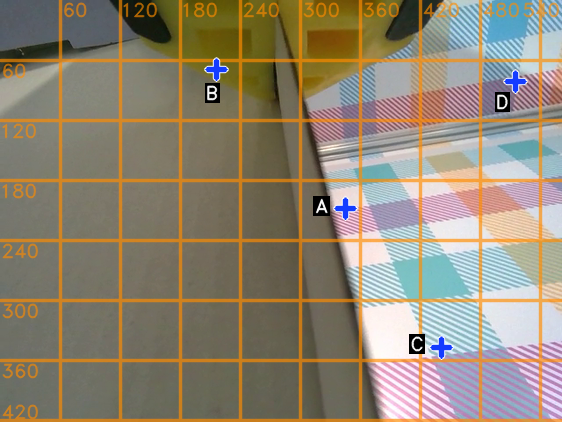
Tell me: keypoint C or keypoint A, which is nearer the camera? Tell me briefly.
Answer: Going with keypoint C.
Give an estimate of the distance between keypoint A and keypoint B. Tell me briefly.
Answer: Roughly 0.663 m in a straight line.
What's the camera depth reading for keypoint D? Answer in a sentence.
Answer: The camera is 0.845 m from keypoint D.
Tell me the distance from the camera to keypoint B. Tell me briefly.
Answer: 0.073 m.
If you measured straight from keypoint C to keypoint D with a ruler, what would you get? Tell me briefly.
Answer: Best guess: 0.746 m.
